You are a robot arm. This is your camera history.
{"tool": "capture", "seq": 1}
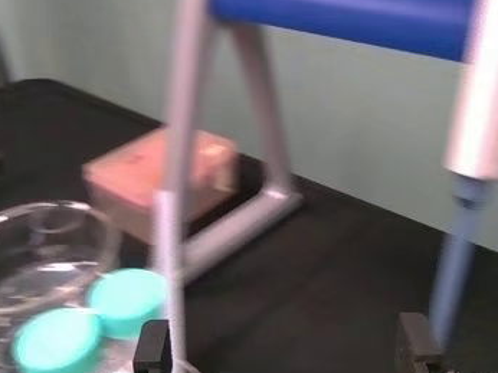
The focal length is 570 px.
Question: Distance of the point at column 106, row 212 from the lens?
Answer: 526 millimetres

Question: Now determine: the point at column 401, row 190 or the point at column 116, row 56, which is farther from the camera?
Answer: the point at column 116, row 56

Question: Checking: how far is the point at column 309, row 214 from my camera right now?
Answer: 530 millimetres

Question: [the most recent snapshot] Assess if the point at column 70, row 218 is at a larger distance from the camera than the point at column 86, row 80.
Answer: no

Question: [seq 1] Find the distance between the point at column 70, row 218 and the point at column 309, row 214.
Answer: 245 millimetres

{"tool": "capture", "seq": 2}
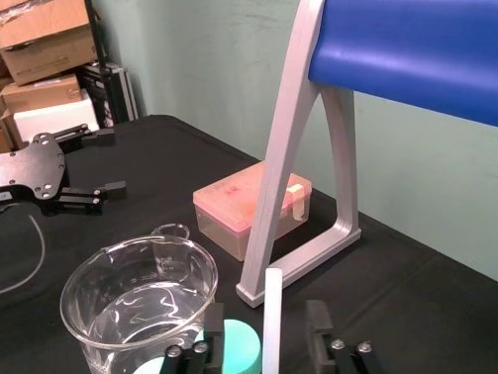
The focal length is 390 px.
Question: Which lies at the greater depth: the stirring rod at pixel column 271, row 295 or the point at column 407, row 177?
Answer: the point at column 407, row 177

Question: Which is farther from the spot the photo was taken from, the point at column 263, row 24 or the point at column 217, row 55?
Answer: the point at column 217, row 55

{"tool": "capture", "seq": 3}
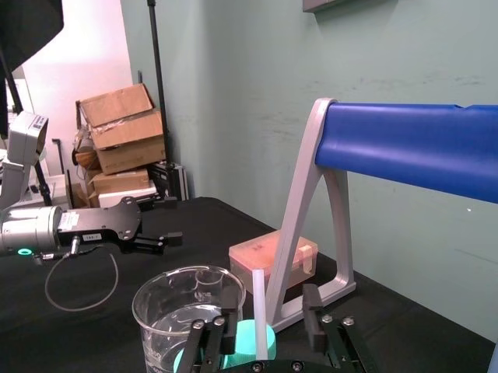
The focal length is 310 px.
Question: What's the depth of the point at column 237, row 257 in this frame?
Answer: 457 millimetres

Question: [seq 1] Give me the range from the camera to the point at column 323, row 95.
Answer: 875 millimetres

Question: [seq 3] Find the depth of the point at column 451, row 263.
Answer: 634 millimetres

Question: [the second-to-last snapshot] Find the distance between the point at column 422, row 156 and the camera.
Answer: 702 millimetres

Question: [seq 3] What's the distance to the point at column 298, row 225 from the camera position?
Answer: 345 millimetres

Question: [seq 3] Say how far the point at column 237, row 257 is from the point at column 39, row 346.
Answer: 267 millimetres

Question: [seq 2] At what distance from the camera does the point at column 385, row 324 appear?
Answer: 349 millimetres

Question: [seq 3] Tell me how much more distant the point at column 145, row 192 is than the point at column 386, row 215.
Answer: 971 millimetres

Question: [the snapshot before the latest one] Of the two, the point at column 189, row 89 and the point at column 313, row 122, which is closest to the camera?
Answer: the point at column 313, row 122

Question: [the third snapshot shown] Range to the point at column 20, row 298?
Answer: 454 millimetres

